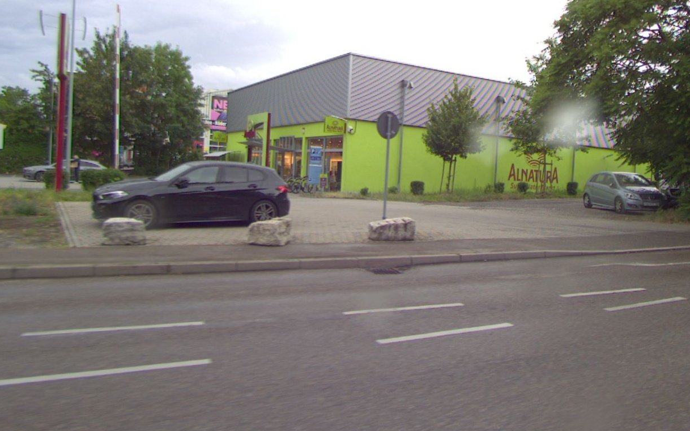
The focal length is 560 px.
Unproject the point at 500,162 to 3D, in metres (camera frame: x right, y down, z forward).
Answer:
(10.32, -3.40, 36.27)

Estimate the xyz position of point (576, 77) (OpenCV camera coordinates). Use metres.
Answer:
(8.42, -4.82, 19.51)

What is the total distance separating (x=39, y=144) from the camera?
1926 inches

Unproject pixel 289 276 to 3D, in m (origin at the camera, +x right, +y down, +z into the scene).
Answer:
(-0.84, 0.89, 8.76)

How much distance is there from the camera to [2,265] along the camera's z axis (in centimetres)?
809

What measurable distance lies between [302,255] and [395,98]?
23905 mm

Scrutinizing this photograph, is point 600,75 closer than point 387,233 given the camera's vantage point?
No

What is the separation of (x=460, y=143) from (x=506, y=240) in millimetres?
16743

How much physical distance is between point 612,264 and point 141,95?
4738cm

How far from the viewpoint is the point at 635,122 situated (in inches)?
722

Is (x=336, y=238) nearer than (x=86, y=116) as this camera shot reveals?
Yes

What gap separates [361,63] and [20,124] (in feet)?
107

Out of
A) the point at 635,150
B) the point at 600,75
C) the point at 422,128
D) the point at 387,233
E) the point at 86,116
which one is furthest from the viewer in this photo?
the point at 86,116

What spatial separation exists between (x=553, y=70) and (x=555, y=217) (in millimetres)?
6354

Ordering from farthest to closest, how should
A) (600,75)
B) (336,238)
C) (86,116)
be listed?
(86,116) → (600,75) → (336,238)

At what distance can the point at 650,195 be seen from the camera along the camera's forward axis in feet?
66.3

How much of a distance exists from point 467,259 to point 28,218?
9.03 m

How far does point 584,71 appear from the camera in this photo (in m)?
20.0

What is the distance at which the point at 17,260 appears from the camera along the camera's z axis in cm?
821

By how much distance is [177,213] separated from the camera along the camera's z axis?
1230 cm

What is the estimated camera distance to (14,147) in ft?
158

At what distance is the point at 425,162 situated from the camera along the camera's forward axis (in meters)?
33.4

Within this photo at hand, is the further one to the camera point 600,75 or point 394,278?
point 600,75
